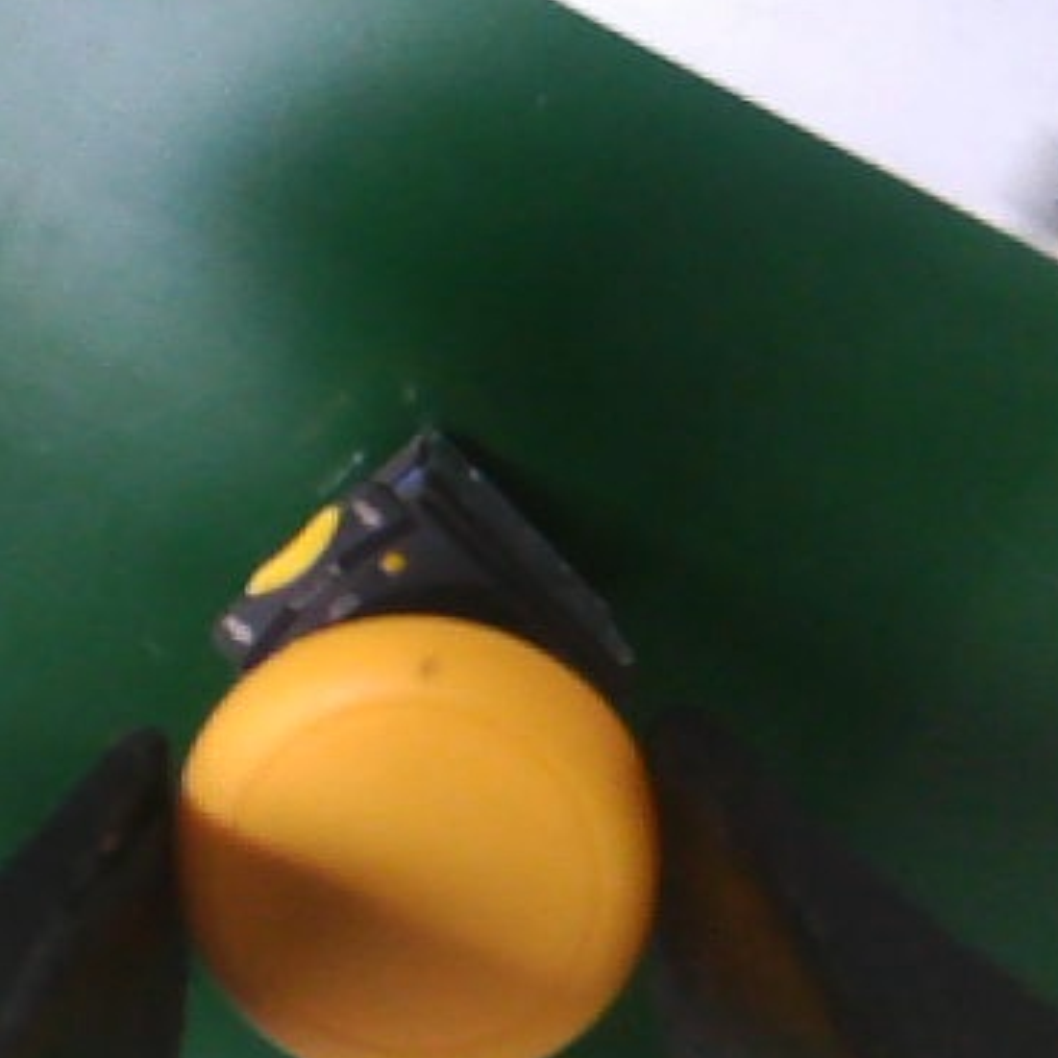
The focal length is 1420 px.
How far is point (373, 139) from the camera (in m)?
0.173
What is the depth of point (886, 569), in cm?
18.5
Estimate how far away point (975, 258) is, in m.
0.177
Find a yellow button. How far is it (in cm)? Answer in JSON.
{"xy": [419, 848], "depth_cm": 9.8}
